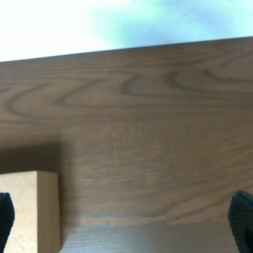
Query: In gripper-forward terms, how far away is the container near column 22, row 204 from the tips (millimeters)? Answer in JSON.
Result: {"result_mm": 172}
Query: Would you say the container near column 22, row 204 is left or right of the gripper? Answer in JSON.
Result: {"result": "left"}
